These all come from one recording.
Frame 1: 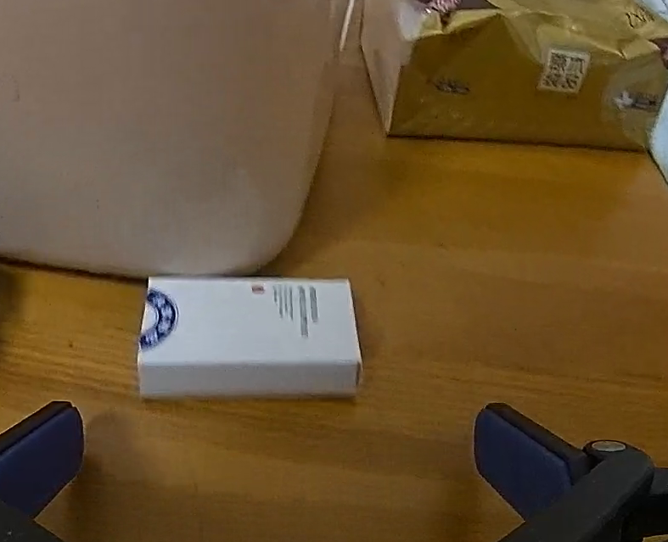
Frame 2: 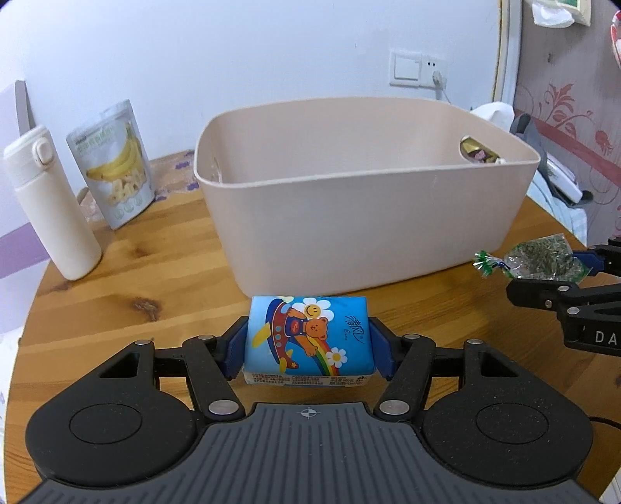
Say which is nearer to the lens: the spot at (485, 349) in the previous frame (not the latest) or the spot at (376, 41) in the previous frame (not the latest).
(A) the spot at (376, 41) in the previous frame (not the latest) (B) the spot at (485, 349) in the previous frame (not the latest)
B
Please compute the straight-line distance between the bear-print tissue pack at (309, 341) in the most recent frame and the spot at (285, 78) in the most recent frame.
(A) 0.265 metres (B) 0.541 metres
B
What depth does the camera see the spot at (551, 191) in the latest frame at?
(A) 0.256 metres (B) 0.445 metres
B
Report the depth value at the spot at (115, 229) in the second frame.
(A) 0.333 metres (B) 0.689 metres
A
